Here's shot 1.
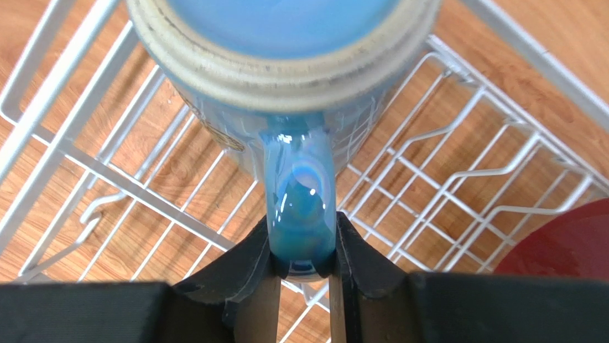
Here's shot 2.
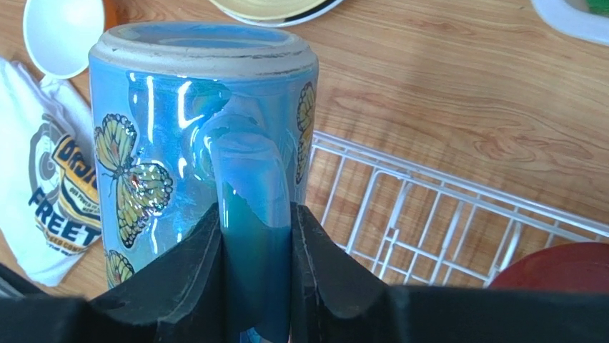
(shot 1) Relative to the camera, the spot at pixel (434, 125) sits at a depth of 26.7 centimetres.
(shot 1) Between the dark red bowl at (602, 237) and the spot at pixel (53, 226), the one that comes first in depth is the dark red bowl at (602, 237).
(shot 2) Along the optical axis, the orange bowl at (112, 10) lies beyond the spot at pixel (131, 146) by 31.9 centimetres.
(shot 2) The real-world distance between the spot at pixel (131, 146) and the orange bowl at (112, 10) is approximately 38.6 centimetres.
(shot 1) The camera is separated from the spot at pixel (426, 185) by 27.3 centimetres.
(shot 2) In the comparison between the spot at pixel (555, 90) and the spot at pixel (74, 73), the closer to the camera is the spot at pixel (555, 90).
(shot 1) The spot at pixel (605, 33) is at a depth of 26.4 centimetres.
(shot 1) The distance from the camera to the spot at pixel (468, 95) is 26.5 centimetres.
